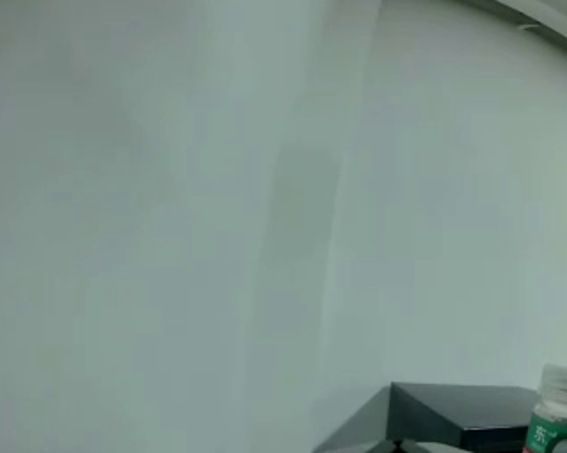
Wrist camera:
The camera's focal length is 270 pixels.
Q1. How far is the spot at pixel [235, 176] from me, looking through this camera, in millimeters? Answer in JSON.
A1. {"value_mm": 648}

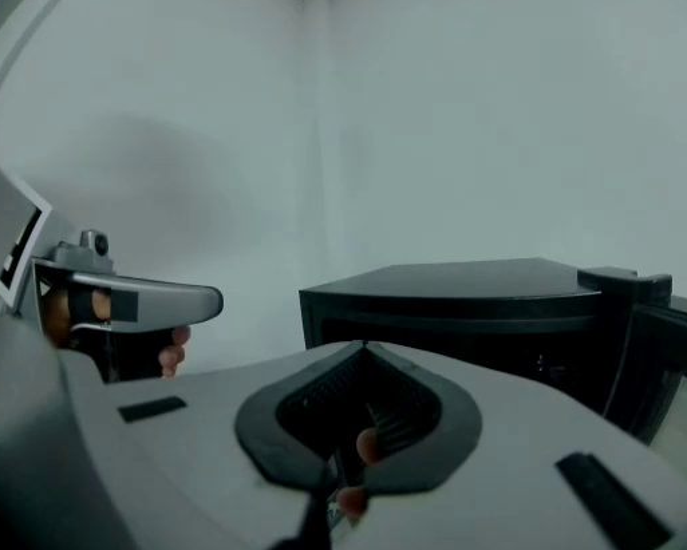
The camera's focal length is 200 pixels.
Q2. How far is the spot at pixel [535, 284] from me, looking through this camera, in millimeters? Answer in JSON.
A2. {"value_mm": 157}

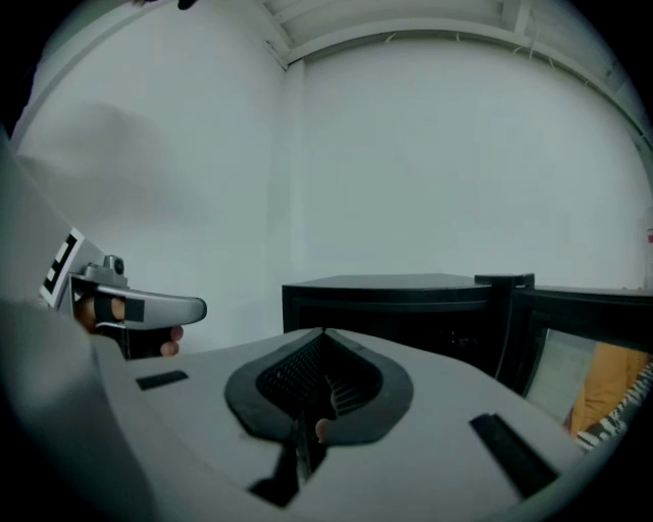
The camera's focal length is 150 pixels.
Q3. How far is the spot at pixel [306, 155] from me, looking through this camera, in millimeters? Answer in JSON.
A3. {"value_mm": 671}

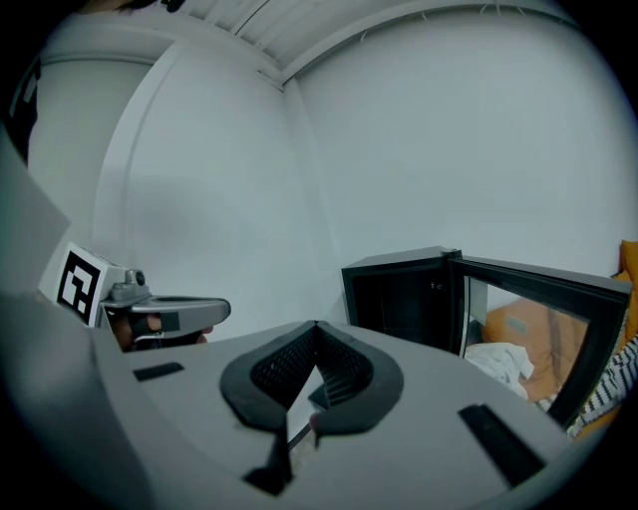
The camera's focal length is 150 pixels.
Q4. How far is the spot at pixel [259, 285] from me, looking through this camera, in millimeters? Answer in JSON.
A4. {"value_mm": 641}

